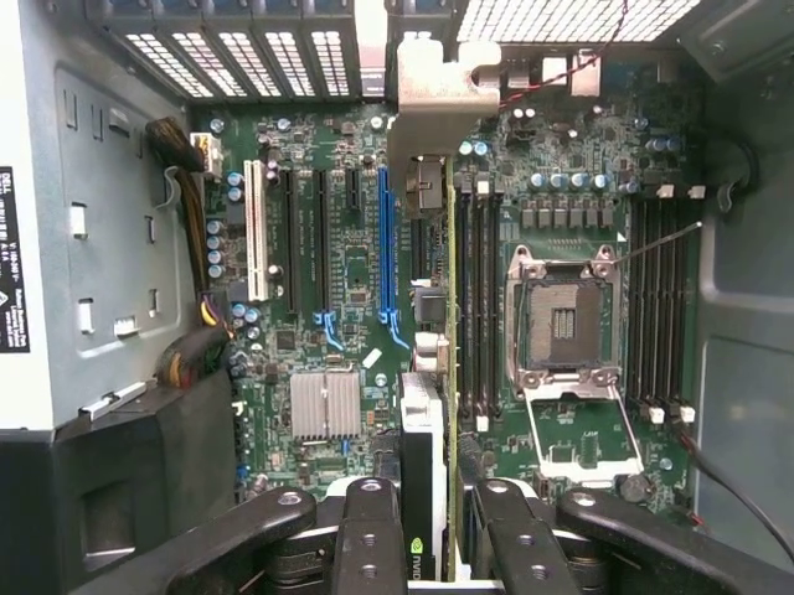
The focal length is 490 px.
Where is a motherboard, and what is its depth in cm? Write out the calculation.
Position in the image: (566, 182)
Opposite edges: (214, 282), (694, 288)
Size in the image = √((694 − 214)² + (288 − 282)²) = 480 px
Real size ≈ 31.6 cm
Depth = focal length × real size / size in the image = 490 × 31.6 / 480 = 32.3 cm
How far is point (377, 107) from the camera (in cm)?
30.9
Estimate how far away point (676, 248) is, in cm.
31.8
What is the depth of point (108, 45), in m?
0.214
